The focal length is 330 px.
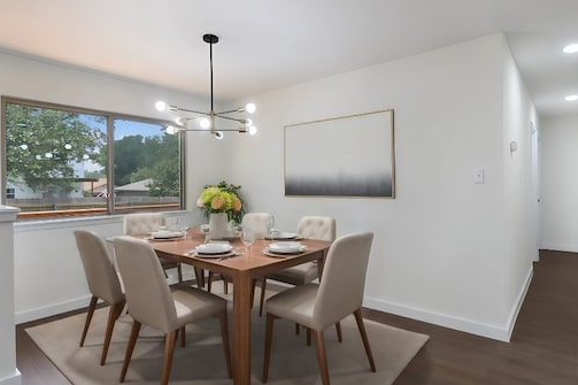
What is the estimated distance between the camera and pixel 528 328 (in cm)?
268

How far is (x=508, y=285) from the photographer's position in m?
2.62

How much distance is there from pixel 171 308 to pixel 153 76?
2.81 meters

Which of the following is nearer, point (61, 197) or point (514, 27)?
point (514, 27)

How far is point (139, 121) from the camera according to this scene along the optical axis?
4.13 meters

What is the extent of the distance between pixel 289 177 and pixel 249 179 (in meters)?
0.73

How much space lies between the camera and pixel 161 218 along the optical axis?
11.5 feet

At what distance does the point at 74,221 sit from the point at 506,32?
14.1 ft

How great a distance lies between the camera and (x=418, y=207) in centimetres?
300

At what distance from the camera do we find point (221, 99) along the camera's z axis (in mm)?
4829

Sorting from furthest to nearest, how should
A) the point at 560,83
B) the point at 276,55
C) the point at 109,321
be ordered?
the point at 560,83, the point at 276,55, the point at 109,321

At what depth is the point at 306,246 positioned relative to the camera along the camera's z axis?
2438mm

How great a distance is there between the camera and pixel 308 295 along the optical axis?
2.19 m

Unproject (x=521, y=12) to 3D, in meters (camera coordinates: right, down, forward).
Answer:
(1.61, -1.25, 2.18)

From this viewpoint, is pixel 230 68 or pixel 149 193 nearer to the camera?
pixel 230 68

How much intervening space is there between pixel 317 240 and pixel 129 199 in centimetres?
249

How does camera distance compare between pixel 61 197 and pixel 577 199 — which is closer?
pixel 61 197

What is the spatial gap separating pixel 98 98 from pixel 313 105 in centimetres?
231

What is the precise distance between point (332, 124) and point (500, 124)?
1629 mm

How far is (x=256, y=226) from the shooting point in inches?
121

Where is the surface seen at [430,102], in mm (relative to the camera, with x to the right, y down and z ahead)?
(1281, -810, 2904)

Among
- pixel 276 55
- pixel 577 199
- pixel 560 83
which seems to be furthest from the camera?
pixel 577 199

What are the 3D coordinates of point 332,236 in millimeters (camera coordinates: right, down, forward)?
(413, 403, 3064)
